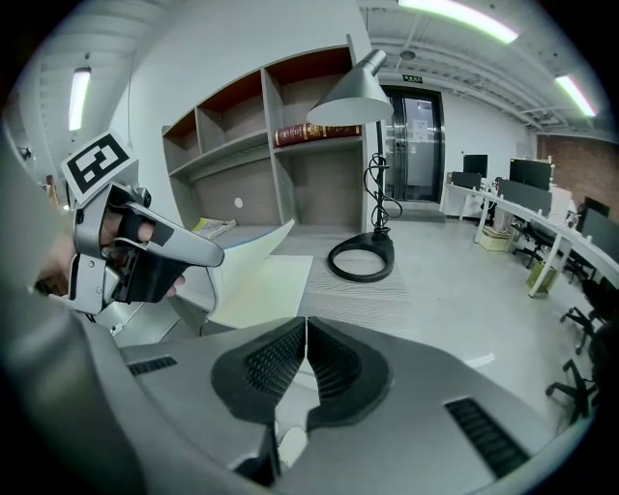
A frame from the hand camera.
point-to-point distance the spot at column 323, row 110–the spot at column 379, row 157 (cm): 17.8
proximity winner the spot at column 207, row 193 vs the open page at column 266, row 285: open page at column 266, row 285
more remote of the spot at column 431, row 205 and the spot at column 379, row 157: spot at column 431, row 205
real distance the spot at column 336, row 279 to the open page at column 266, row 285 (cm): 13.7
camera depth of the spot at column 420, row 247 (cm): 171.9
